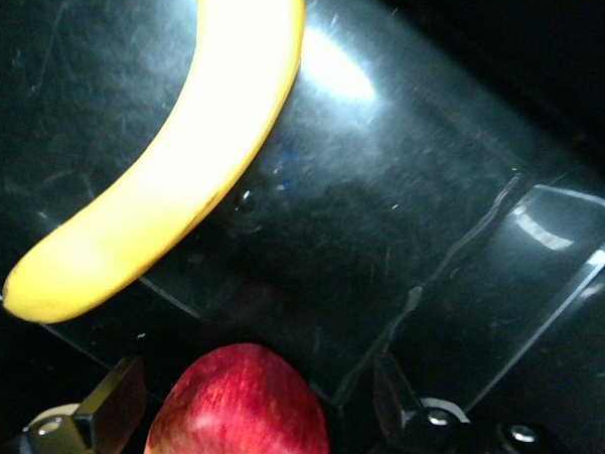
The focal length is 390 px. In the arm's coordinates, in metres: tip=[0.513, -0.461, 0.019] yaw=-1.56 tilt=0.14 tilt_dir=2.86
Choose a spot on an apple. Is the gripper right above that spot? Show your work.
Apple: pixel (238, 402)
Where the gripper would land: (261, 364)
Offset right in the image ≈ -0.006 m
Offset up in the image ≈ 0.003 m
Image right, in the arm's axes = (cos(yaw), sin(yaw)) = (cos(-1.56), sin(-1.56)) = (0.011, -1.000)
Image up, in the arm's axes = (-sin(yaw), cos(yaw)) = (1.000, 0.011)
Move = offset right × image right + offset up × image up = -0.006 × (0.011, -1.000) + 0.003 × (1.000, 0.011) = (0.003, 0.006) m
New position = tip + move = (0.513, -0.461) + (0.003, 0.006) = (0.516, -0.455) m
Length of the move = √(0.003² + 0.006²) = 0.007 m
Lined up (within 0.02 m)? 0.007 < 0.02, so yes
